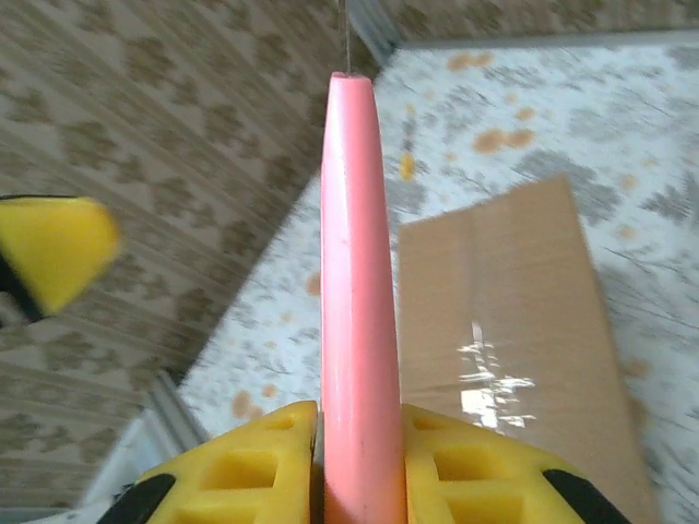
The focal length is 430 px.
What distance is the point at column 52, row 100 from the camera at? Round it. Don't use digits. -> Fifty-three centimetres
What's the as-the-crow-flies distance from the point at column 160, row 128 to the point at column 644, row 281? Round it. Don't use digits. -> Sixty-four centimetres
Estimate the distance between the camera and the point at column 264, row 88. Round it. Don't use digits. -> Seventy-one centimetres
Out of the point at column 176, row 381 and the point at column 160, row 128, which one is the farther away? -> The point at column 176, row 381
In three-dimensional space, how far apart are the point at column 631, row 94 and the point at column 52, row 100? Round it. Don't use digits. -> Sixty-nine centimetres
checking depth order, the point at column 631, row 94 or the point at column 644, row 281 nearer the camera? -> The point at column 644, row 281
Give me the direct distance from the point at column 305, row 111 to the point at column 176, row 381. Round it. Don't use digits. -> Fifty-three centimetres
